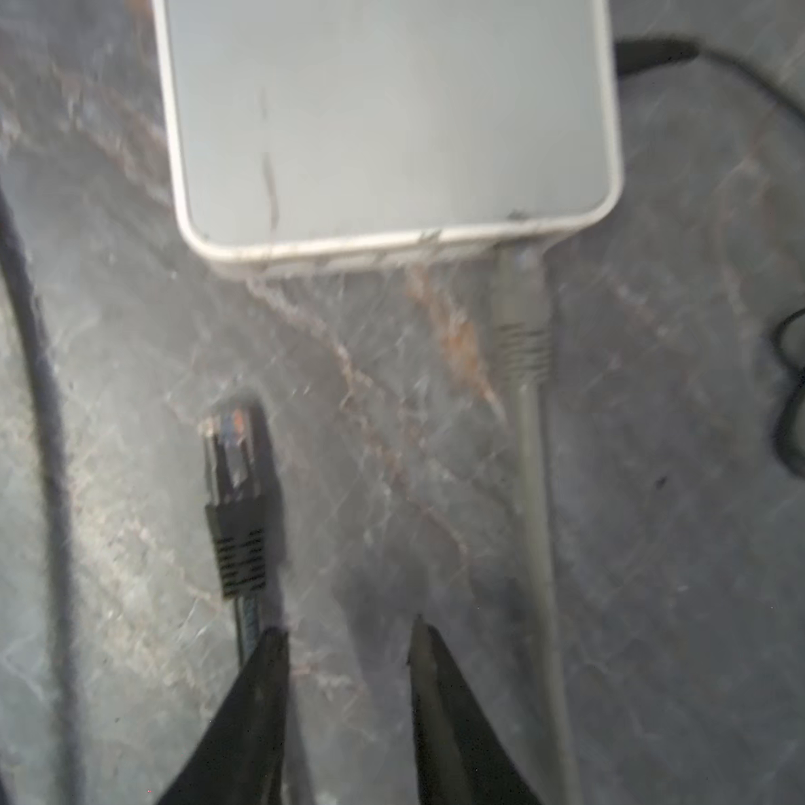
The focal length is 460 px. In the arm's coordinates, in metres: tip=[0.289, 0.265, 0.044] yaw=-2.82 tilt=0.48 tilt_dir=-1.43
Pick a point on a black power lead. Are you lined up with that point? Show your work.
Black power lead: at (642, 55)
Where the gripper would land: (331, 587)
Error right in the picture ≈ 0.079 m
Error up in the picture ≈ 0.130 m
Picture right, in the arm's axes = (cos(yaw), sin(yaw)) = (cos(-2.82), sin(-2.82)) = (-0.949, -0.316)
Picture up, in the arm's axes = (-sin(yaw), cos(yaw)) = (0.316, -0.949)
Move = error right × picture right + error up × picture up = 0.079 × (-0.949, -0.316) + 0.130 × (0.316, -0.949) = (-0.034, -0.148) m
Target = tip + move = (0.289, 0.265) + (-0.034, -0.148) = (0.255, 0.117) m
Length of the move = √((-0.034)² + (-0.148)²) = 0.152 m
Lined up (within 0.02 m)? 0.152 ≥ 0.02, so no
